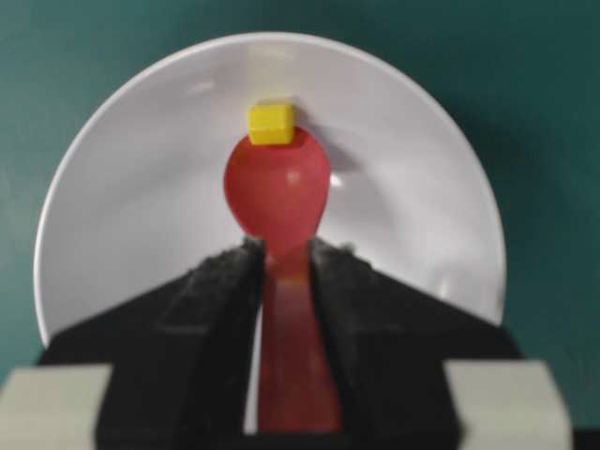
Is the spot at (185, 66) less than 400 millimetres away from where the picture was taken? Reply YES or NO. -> YES.
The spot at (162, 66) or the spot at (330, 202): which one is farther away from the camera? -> It would be the spot at (330, 202).
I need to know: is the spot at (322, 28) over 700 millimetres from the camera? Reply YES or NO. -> NO.
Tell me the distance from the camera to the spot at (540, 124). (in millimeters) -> It's 253 millimetres away.
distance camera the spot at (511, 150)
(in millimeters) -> Roughly 254 millimetres from the viewpoint.
